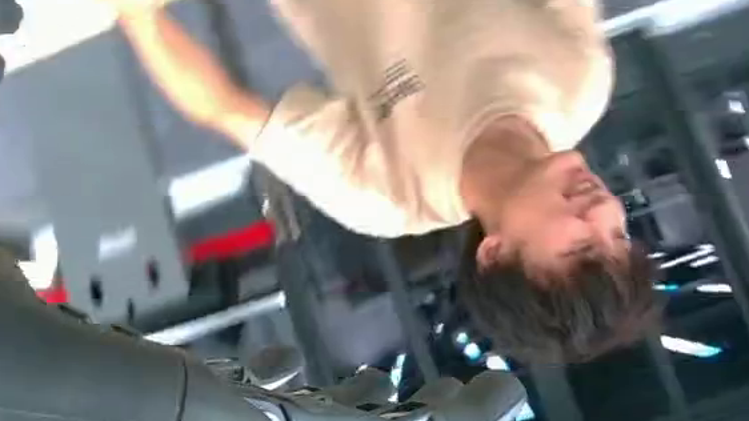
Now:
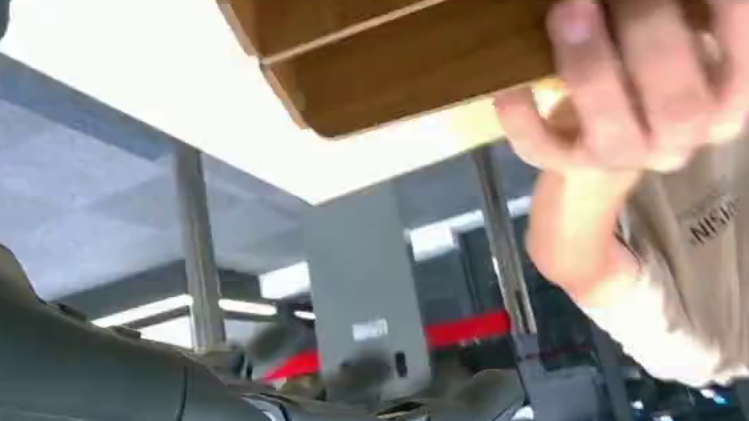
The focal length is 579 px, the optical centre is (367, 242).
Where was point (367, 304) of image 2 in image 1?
[111, 218]
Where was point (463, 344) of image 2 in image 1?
[222, 261]
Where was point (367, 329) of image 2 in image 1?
[115, 242]
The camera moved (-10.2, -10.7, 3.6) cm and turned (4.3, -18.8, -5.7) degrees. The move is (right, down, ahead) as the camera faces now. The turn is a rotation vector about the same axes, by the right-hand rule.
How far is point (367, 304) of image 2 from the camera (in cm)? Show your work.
Match in image 1: (111, 218)
Lens distortion: small
Corrected for the turn = (111, 218) rotated by (-4.3, 18.8, 5.7) degrees = (317, 248)
Parallax in y = 248 - 304 = -56 px
Pixels from centre = 248 - 242 = 6 px
Depth = (focal length * move down - pixels from centre * move ahead) / parallax = (579 * (-10.7) - 6 * 3.6) / (-56) = (-6195.3 - 21.6) / (-56) = -6216.9 / (-56) = 111.0 cm
